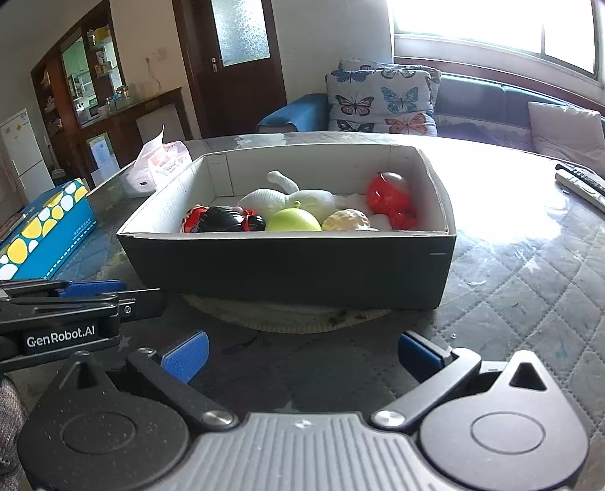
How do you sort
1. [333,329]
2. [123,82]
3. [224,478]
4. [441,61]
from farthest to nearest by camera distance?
[123,82]
[441,61]
[333,329]
[224,478]

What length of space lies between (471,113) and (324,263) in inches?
71.60

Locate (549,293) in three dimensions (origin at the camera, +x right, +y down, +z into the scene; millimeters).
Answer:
(262, 46, 225)

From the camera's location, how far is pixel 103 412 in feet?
0.156

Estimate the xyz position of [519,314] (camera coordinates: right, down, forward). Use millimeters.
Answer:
(205, 62, 215)

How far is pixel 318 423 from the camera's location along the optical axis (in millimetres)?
54

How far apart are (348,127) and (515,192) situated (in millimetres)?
1259

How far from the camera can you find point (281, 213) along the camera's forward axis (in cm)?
26.6

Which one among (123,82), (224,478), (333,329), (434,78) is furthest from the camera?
(123,82)

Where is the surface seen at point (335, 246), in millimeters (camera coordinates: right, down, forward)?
(22, 1, 192)

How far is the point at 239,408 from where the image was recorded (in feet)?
0.631

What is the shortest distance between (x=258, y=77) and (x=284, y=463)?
96.47 inches

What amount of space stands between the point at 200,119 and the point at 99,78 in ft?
5.179

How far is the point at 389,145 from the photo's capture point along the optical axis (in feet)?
1.069

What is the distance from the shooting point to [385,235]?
18.3 centimetres

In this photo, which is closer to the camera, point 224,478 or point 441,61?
point 224,478

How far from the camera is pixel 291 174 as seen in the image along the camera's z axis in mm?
369

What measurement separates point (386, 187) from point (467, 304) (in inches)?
5.86

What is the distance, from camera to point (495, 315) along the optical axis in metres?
0.221

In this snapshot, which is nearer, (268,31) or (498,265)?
(498,265)

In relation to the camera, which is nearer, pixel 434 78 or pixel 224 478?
pixel 224 478

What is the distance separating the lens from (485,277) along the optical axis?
259 millimetres

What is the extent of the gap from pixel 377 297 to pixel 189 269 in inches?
6.09
